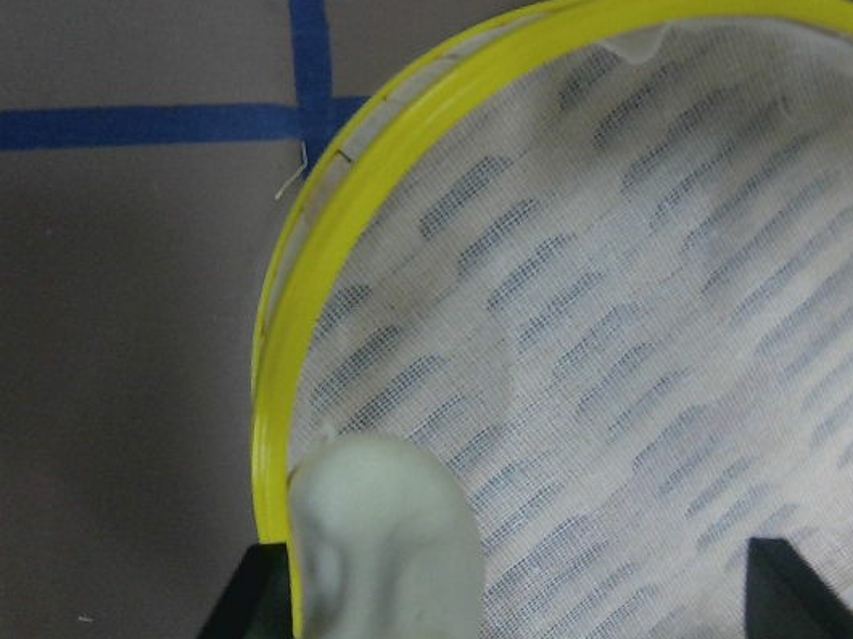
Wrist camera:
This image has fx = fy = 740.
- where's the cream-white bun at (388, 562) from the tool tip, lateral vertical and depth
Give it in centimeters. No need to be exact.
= 3 to the left, 1 down, 1 forward
